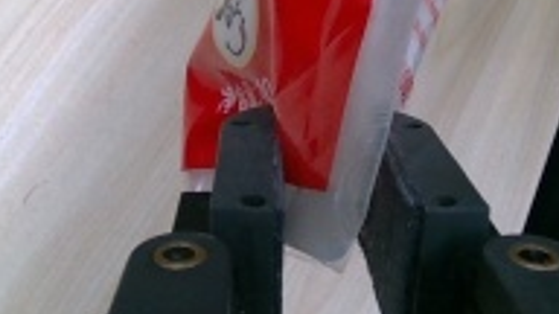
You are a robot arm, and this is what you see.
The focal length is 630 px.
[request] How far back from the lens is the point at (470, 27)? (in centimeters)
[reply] 31.1 cm
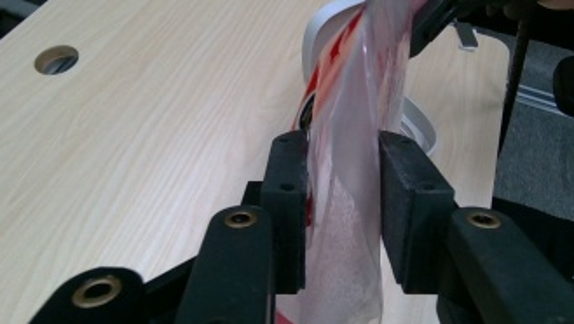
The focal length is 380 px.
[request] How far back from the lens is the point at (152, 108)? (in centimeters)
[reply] 42.8 cm
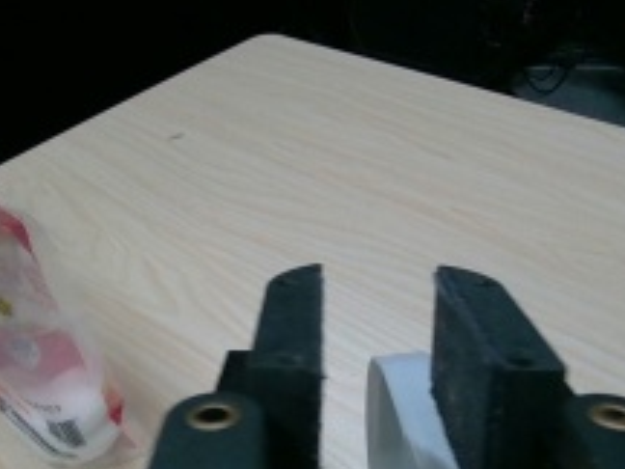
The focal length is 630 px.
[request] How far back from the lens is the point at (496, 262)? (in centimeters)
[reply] 40.8 cm
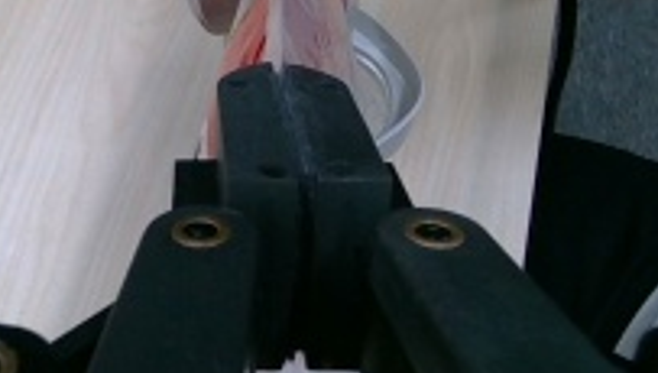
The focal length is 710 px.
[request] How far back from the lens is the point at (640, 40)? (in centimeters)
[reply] 119.5 cm
